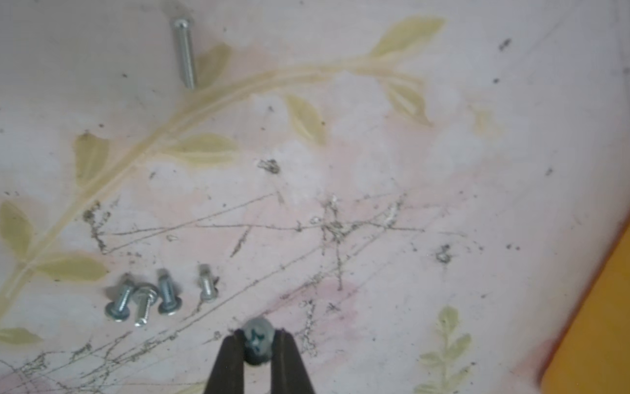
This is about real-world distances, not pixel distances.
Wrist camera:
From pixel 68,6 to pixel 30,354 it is 15.8 centimetres.
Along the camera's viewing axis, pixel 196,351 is 18.0 centimetres out.
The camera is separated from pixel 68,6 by 8.9 centimetres.
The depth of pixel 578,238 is 21.9 centimetres.
